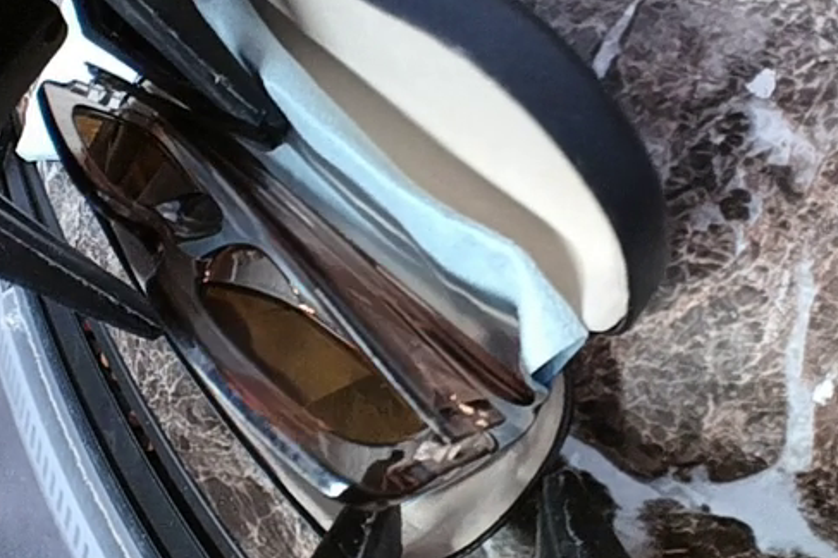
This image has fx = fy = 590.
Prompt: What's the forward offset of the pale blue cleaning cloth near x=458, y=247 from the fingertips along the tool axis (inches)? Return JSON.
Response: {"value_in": 0.7}

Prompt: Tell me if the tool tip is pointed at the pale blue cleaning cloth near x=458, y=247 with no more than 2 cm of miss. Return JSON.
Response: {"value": false}

